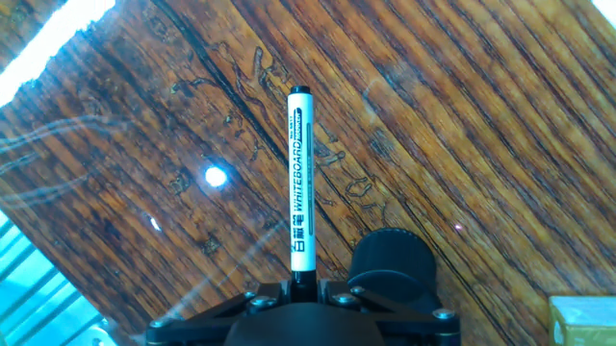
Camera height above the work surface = 16 inches
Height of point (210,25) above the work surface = 0 inches
